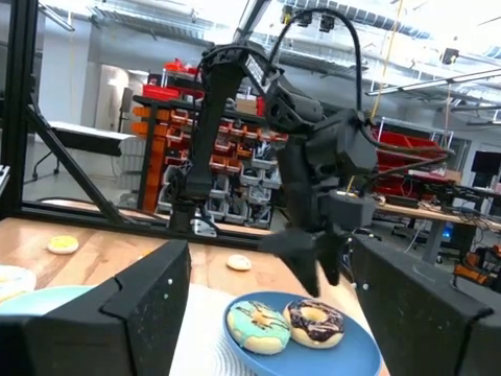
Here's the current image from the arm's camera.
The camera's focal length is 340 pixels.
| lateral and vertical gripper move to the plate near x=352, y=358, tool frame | 12.9 centimeters to the right / 28.1 centimeters down. |
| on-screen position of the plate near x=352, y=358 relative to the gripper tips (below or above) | Below. |
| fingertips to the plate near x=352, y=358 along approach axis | 21.6 centimeters. |
